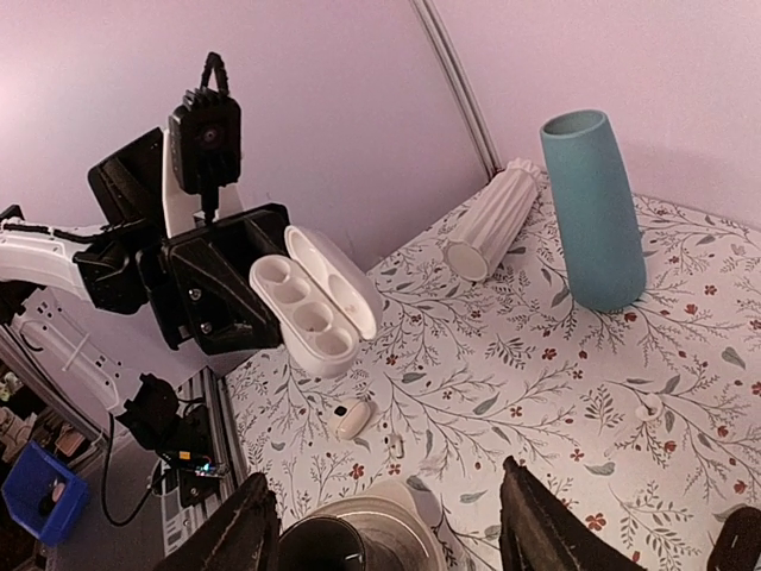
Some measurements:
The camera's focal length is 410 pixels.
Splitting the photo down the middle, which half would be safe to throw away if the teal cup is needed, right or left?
left
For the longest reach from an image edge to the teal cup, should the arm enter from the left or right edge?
left
